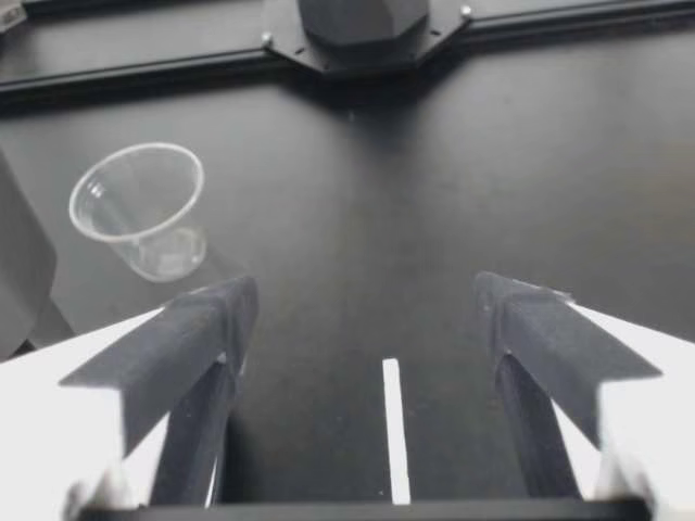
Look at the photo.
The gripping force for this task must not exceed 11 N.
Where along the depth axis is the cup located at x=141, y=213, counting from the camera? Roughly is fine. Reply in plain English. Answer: The depth at the cup located at x=141, y=213 is 21 inches.
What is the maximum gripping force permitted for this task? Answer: The maximum permitted gripping force is 11 N.
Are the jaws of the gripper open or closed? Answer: Open
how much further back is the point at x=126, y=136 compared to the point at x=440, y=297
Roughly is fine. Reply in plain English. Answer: Measured from the camera, the point at x=126, y=136 sits behind the point at x=440, y=297 by 6 inches.
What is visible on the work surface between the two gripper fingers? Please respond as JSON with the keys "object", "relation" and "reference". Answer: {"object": "narrow white strip", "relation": "between", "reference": "gripper fingers"}
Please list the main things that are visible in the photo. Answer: The photo shows a clear plastic cup, a narrow white strip, a dark surface, a rail with a dark fixture, part of a grey object and the gripper fingers.
